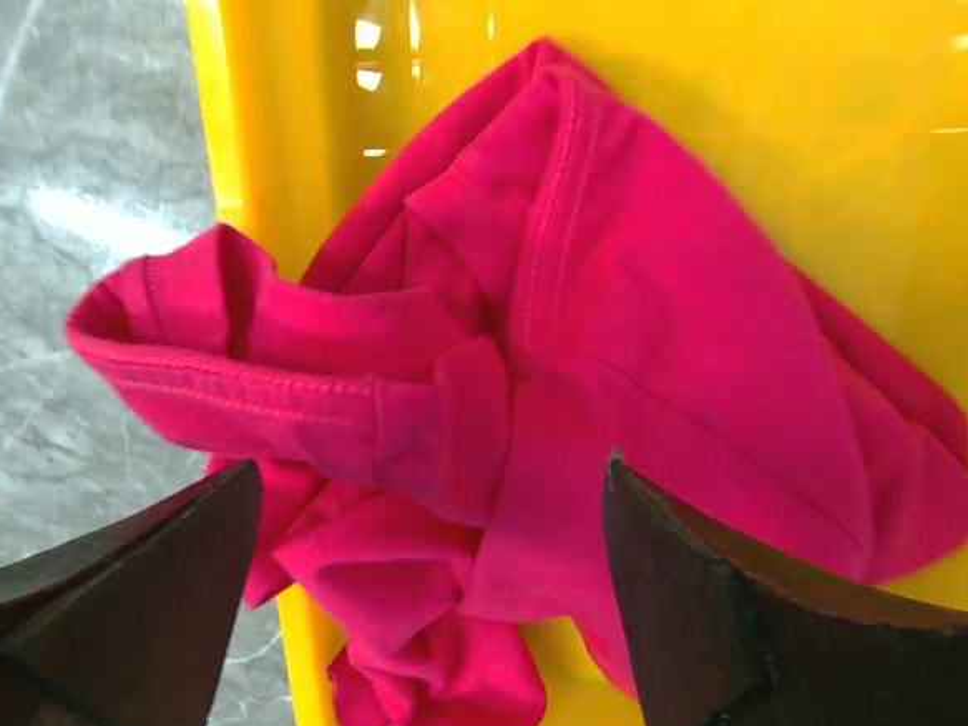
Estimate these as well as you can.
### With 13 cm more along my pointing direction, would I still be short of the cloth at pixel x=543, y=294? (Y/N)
N

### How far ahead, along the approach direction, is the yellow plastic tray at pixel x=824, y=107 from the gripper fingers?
11.9 cm

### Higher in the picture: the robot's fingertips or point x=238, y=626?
the robot's fingertips

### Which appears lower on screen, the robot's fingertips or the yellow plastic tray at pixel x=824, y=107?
the robot's fingertips

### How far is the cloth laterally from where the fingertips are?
3.2 cm right

